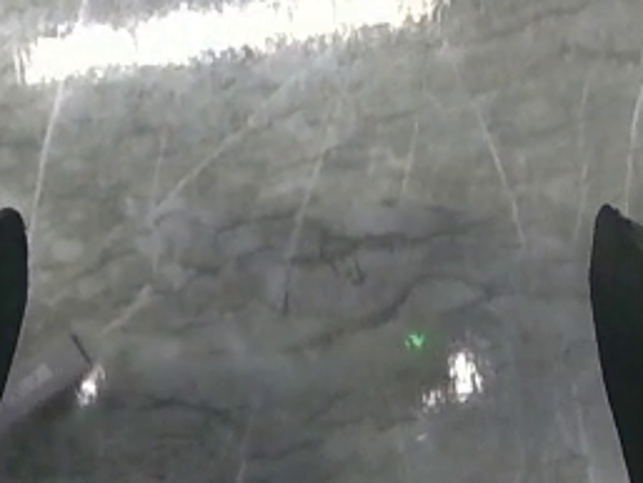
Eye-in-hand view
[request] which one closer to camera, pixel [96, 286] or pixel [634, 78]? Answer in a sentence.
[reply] That would be pixel [634, 78].
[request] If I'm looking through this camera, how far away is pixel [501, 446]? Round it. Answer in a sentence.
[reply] The depth is 23 centimetres.
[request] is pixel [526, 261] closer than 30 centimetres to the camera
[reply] Yes
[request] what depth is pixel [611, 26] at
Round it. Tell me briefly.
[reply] Around 21 centimetres.
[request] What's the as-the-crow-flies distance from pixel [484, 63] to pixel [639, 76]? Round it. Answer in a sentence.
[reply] The distance is about 3 centimetres.
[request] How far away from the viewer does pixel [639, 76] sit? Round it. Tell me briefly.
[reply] 21 centimetres or so.
